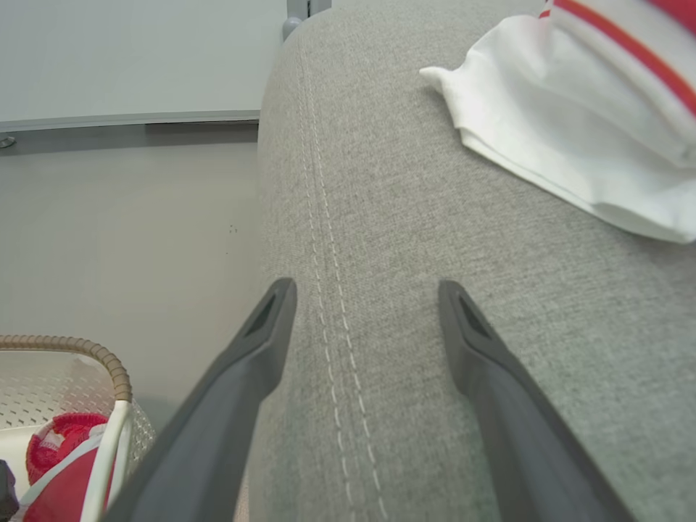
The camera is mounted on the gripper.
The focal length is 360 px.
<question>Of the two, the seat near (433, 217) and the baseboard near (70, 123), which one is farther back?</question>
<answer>It's the baseboard.</answer>
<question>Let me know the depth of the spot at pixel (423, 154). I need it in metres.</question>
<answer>I'd say 0.146 metres.</answer>
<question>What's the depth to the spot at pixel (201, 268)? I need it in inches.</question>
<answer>I'd say 20.8 inches.</answer>
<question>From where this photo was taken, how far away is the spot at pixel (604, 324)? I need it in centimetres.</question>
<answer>I'd estimate 9.2 centimetres.</answer>
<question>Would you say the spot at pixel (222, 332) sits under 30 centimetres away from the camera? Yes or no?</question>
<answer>No</answer>
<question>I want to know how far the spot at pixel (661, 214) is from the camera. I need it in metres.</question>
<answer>It's about 0.096 metres away.</answer>
